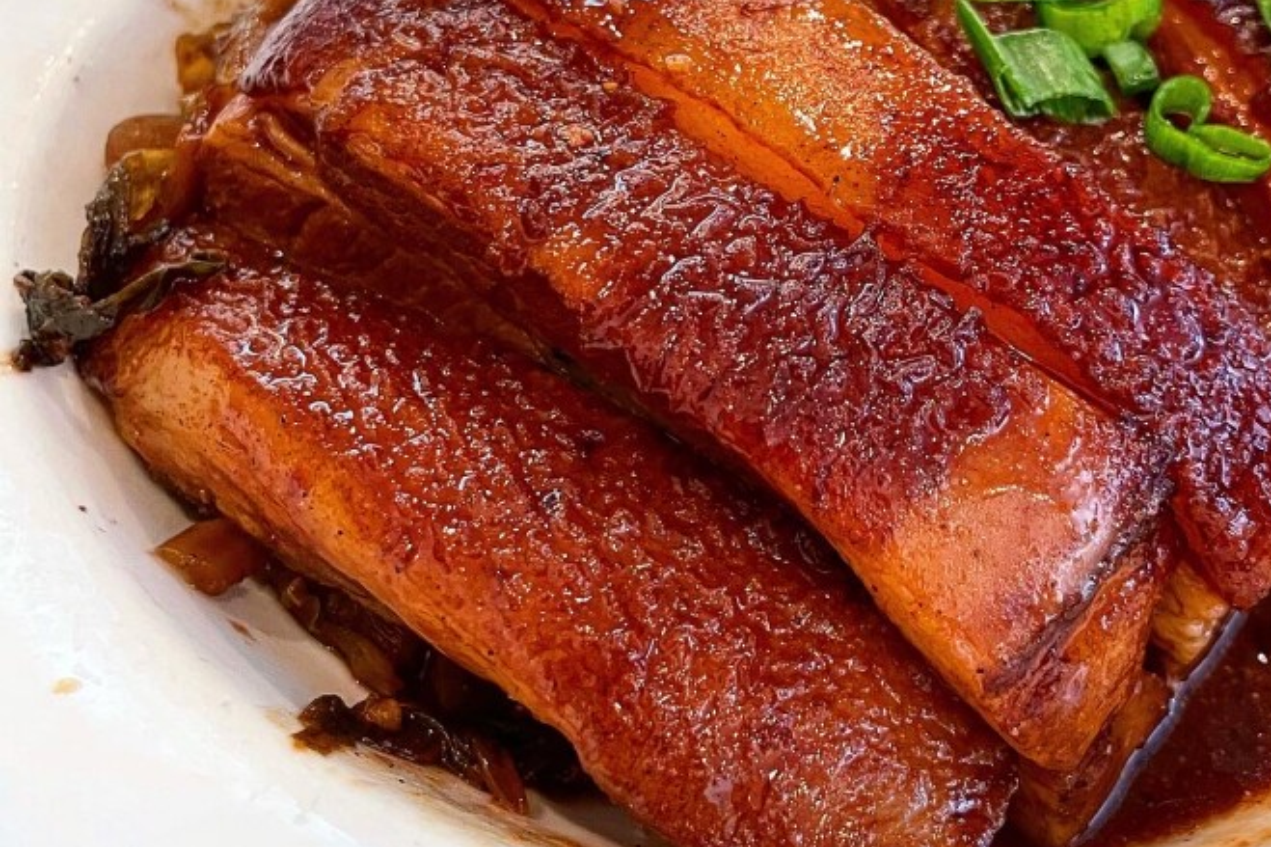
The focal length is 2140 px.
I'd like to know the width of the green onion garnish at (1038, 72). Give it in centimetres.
About 1.1 centimetres.
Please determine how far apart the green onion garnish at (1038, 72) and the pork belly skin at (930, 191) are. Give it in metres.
About 0.034 metres.
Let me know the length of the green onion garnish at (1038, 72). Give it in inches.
About 0.9 inches.
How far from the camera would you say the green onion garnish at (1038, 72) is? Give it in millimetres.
About 256 millimetres.
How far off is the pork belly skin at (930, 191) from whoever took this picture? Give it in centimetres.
About 22.9 centimetres.
